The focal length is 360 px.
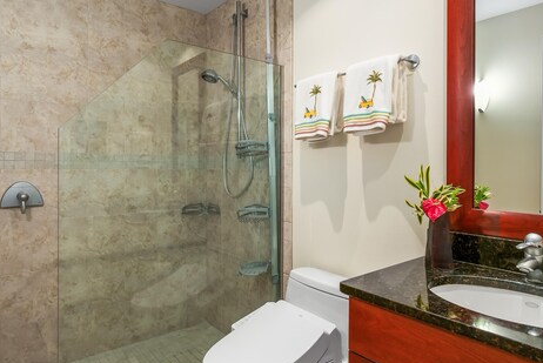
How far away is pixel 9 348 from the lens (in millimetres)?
2064

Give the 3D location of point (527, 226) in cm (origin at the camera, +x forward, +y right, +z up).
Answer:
(113, 80, -14)

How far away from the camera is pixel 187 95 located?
1.70 metres

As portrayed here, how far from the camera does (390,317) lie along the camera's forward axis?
0.90m

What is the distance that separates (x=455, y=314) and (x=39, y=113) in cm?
235

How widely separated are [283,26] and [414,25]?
861mm

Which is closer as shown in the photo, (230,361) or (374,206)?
(230,361)

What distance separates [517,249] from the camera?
42.9 inches

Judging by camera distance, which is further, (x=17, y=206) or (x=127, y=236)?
(x=17, y=206)

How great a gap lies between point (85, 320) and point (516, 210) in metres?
1.82

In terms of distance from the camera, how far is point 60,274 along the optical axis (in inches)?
69.3

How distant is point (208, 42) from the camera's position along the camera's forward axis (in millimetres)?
2855

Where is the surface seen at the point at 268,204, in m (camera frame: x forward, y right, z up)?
(2.06, -0.02, -0.14)

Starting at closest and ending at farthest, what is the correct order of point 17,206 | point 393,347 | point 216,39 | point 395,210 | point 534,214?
1. point 393,347
2. point 534,214
3. point 395,210
4. point 17,206
5. point 216,39

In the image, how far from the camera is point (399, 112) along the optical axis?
1424mm

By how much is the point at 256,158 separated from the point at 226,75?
1.50 feet

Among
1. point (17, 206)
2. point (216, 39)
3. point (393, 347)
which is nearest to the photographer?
point (393, 347)

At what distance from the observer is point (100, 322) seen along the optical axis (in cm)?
168

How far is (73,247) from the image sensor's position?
1.73m

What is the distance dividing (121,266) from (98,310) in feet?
0.77

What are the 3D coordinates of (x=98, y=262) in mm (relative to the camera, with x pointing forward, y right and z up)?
(1698, -815, -383)

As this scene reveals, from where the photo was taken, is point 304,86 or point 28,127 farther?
point 28,127

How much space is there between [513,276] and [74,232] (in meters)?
1.78
